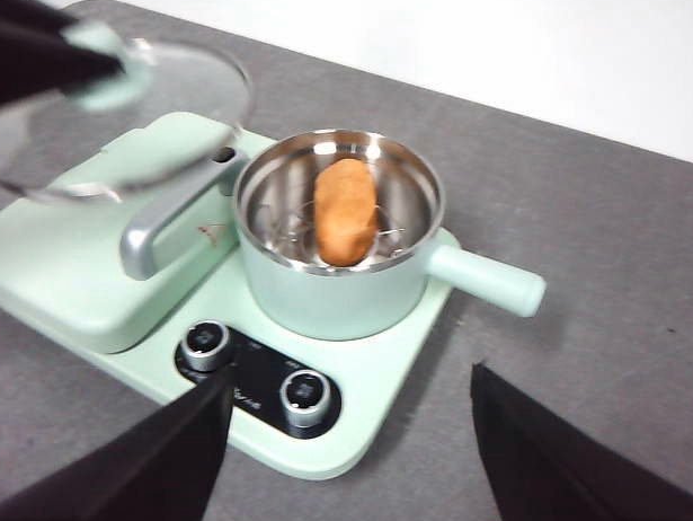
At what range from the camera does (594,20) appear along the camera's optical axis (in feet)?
1.979

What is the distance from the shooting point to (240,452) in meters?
0.389

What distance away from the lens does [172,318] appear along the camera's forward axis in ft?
1.318

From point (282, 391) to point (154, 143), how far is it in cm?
29.6

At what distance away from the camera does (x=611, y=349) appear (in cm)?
45.7

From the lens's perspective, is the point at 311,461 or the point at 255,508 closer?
the point at 311,461

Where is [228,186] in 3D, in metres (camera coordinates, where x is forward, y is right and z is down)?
(0.438, -0.102, -0.063)

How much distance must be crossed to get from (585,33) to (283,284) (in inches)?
20.30

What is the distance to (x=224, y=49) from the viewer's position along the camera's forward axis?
2.710 feet

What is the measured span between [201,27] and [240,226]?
2.197 ft

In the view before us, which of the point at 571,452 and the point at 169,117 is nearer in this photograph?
the point at 571,452

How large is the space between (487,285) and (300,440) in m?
0.166

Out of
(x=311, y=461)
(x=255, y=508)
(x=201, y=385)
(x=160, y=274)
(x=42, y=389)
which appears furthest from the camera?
(x=42, y=389)

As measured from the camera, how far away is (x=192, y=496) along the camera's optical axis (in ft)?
0.324

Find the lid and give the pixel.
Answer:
(117, 116)

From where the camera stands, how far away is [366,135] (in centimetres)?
40.9

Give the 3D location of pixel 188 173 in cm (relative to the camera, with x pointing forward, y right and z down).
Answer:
(41.0, -12.7, -7.0)

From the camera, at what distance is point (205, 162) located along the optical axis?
41.9cm

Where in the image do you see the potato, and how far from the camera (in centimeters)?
[345,210], 37.1 centimeters
